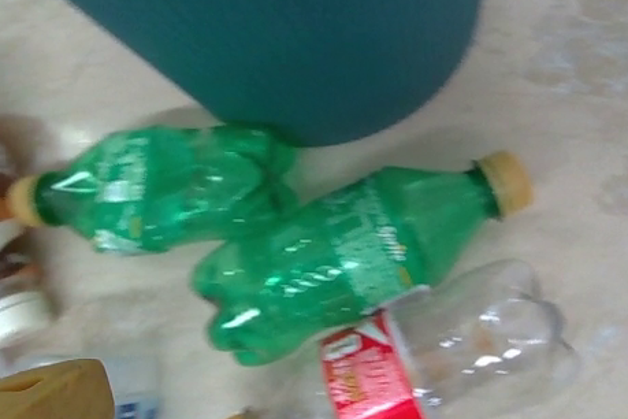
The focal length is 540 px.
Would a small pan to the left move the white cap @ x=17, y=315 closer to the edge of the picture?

no

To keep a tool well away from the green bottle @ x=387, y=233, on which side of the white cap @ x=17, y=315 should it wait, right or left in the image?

left

